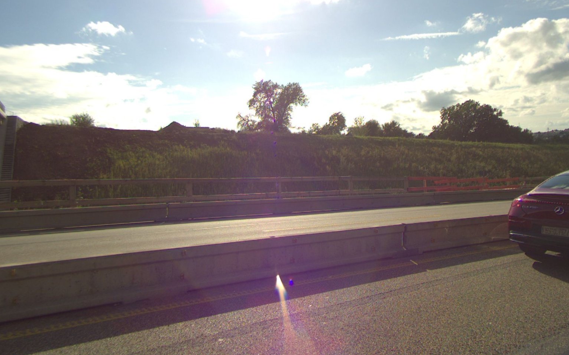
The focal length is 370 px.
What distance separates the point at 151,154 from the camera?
43702 millimetres

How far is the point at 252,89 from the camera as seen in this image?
3037 inches

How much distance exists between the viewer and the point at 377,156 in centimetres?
6291

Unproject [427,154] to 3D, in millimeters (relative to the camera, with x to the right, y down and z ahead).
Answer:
(27569, -4404, 71042)

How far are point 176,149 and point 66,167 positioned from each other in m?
12.3

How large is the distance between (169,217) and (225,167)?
3528cm

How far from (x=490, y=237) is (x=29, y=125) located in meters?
48.6

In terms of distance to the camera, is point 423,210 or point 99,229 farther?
point 423,210

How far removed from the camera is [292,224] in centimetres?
927

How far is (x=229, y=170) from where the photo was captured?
150 ft

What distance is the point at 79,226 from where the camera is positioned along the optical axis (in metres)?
9.27

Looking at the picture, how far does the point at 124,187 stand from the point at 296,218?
31.3 metres

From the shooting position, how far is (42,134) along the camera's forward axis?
40.8 meters

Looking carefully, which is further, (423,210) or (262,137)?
(262,137)

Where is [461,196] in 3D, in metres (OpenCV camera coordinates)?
(8.61, 0.88, 18.13)

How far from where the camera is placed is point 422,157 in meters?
68.7

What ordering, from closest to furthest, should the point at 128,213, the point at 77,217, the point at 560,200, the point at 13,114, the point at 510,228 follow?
1. the point at 560,200
2. the point at 510,228
3. the point at 77,217
4. the point at 128,213
5. the point at 13,114

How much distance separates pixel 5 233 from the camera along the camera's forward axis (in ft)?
27.1

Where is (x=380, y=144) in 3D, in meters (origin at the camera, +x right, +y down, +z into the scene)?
(17.69, -5.94, 68.02)

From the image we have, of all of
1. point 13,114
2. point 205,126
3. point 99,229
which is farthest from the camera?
point 205,126

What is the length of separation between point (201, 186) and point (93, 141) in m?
14.6

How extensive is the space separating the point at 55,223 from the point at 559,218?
10582mm

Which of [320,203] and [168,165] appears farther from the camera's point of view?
[168,165]
